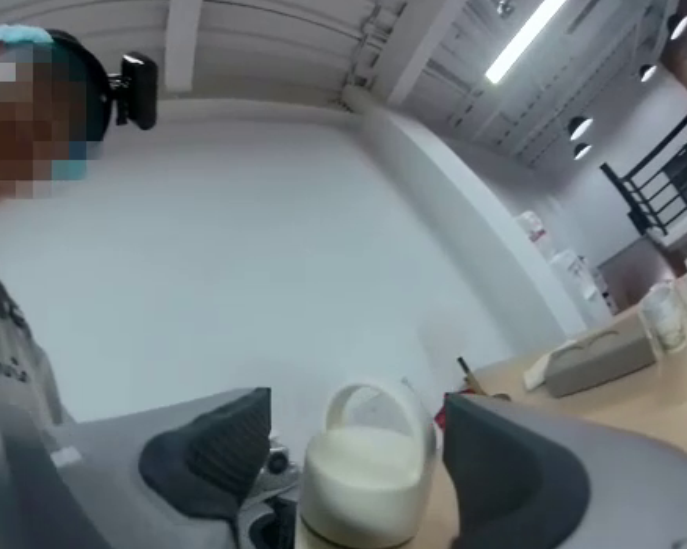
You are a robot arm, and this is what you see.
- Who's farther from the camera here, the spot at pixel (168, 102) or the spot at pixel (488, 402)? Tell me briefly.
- The spot at pixel (168, 102), I'd say.
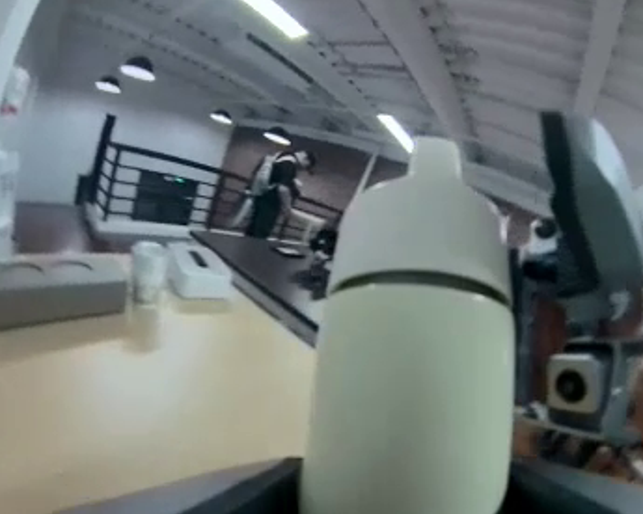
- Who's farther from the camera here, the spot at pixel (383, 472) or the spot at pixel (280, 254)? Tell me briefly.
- The spot at pixel (280, 254), I'd say.
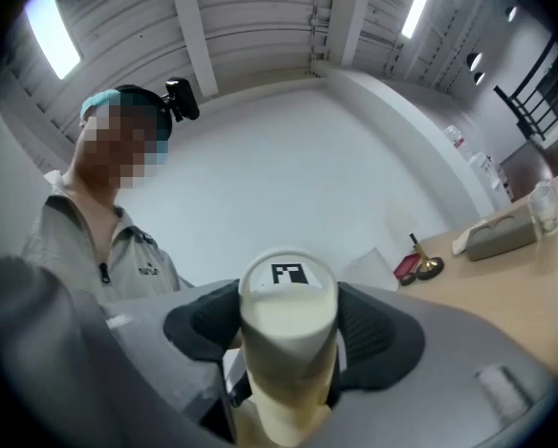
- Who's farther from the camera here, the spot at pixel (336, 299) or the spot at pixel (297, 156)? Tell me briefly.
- The spot at pixel (297, 156), I'd say.
